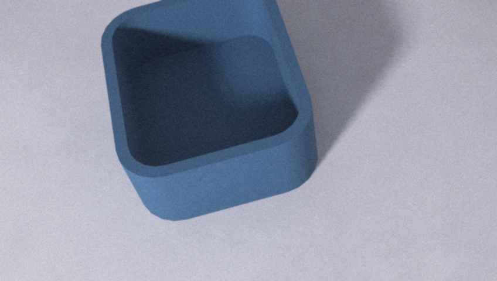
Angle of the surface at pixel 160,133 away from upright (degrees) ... 90 degrees
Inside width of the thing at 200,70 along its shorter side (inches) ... 2.8 inches
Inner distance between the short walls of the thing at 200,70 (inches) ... 3.3 inches
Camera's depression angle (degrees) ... 55 degrees
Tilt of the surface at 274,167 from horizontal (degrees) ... 90 degrees
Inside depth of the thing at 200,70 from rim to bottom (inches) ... 1.2 inches
